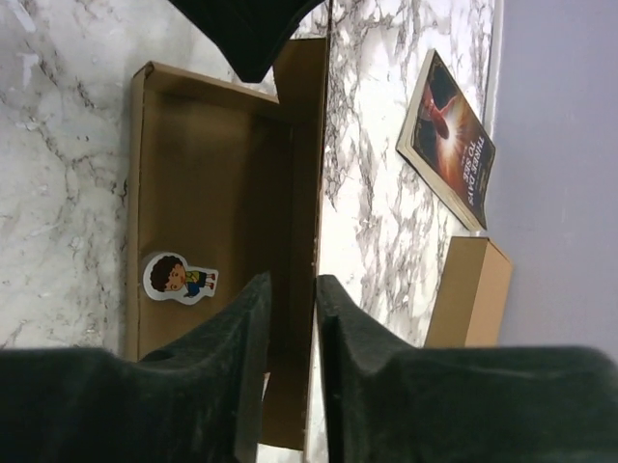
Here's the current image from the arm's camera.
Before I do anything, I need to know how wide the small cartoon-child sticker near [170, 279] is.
2.8 cm.
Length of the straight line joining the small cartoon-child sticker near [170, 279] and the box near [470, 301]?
36.3 cm.
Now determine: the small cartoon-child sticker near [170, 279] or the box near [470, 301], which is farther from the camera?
The box.
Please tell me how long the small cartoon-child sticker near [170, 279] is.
4.7 cm.
